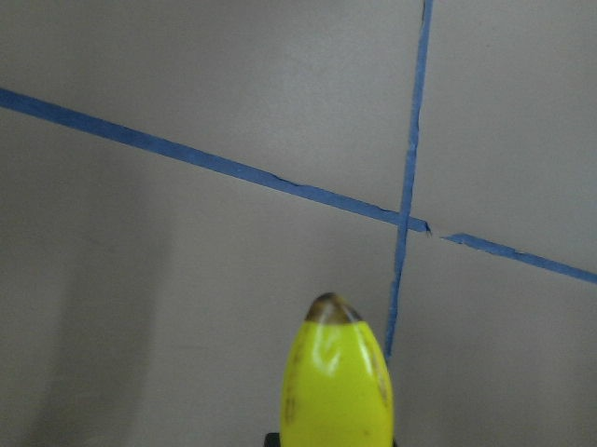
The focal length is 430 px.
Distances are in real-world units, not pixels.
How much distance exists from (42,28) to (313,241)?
205 millimetres

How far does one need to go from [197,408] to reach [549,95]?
42.9 centimetres

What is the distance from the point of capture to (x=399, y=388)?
1.057 ft

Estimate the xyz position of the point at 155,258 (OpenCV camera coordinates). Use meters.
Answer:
(-0.085, 0.019, 0.256)

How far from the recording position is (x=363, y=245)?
32.0 cm

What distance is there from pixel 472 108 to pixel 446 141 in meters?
0.047

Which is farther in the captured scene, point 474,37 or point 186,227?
point 474,37

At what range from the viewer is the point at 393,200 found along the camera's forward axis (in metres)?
0.335

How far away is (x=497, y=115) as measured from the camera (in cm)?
39.5

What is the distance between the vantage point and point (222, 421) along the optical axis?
10.40 inches

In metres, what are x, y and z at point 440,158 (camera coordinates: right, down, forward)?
(0.118, -0.056, 0.360)

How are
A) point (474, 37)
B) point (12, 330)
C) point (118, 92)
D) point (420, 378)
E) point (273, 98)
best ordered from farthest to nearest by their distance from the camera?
point (474, 37) > point (420, 378) > point (273, 98) > point (118, 92) > point (12, 330)

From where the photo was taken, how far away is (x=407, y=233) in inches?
13.32

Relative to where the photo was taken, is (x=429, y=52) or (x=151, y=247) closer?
(x=151, y=247)

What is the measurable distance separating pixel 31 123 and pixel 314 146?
173 millimetres

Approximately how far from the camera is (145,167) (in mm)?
258

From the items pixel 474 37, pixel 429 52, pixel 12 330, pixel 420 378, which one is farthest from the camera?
pixel 474 37

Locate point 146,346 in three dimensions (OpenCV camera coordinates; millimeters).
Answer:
(-87, 70, 249)

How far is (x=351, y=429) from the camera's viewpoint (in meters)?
0.127

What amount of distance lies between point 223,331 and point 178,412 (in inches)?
2.05

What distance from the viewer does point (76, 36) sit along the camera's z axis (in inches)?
9.74

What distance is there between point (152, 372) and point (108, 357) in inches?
1.01

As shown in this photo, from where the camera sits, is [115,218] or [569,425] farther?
[569,425]
